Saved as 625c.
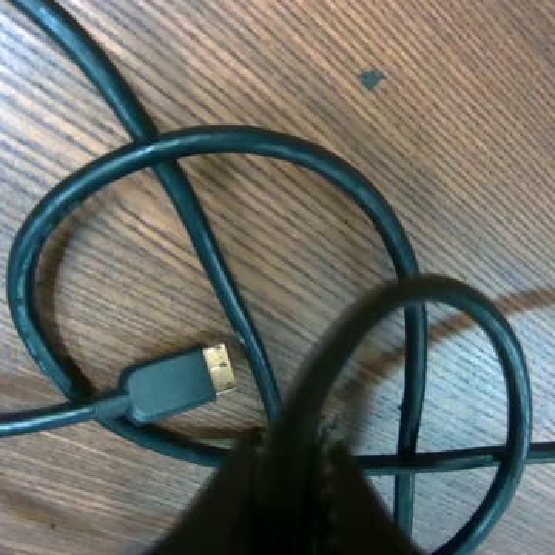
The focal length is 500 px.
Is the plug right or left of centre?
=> Left.
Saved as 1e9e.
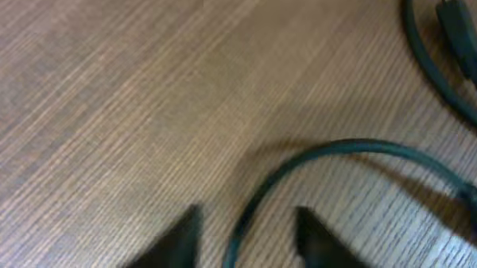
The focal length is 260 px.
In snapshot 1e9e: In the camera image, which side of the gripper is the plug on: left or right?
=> Right.
